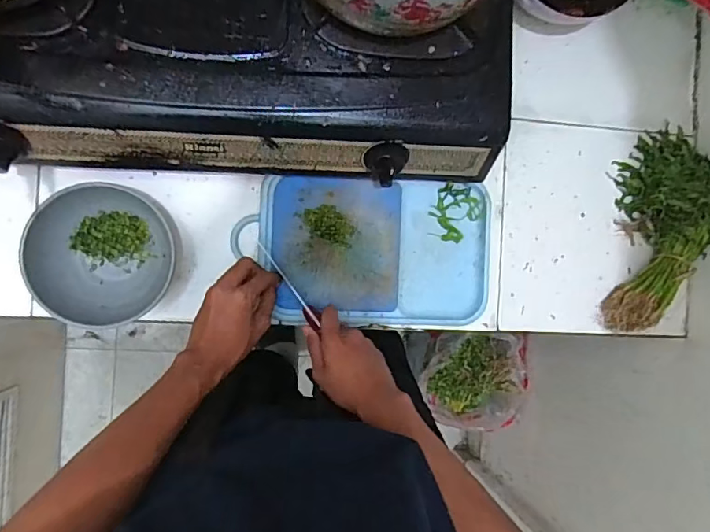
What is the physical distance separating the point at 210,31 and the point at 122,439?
0.41m

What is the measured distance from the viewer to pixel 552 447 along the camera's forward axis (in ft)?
3.55

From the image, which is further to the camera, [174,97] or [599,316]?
[599,316]

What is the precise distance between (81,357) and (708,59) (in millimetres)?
1474

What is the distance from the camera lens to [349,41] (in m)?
0.55

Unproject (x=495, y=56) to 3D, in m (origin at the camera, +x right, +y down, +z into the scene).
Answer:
(0.160, -0.239, 0.583)

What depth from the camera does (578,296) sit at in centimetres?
73.1

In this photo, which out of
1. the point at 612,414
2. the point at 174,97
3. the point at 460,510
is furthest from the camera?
the point at 612,414

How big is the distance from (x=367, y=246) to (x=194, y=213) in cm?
22.6

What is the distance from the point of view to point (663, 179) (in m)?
0.71

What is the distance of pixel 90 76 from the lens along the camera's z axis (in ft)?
1.71

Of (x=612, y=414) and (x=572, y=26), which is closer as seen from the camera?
(x=572, y=26)

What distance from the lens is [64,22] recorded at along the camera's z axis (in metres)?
0.51

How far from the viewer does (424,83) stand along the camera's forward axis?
575 mm

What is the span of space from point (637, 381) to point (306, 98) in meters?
0.69

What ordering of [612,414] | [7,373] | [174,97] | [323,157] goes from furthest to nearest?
[7,373] > [612,414] > [323,157] > [174,97]

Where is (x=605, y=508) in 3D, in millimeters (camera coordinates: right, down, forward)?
(438, 425, 894)

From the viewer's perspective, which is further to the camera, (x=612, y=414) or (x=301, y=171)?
(x=612, y=414)

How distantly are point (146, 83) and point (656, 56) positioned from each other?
0.70 m

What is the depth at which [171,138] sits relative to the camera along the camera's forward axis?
56.5cm

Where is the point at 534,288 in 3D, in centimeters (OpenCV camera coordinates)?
(25.4, 3.2, 72.2)

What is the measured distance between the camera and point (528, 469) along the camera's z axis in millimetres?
1182

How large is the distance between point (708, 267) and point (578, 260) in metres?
0.18
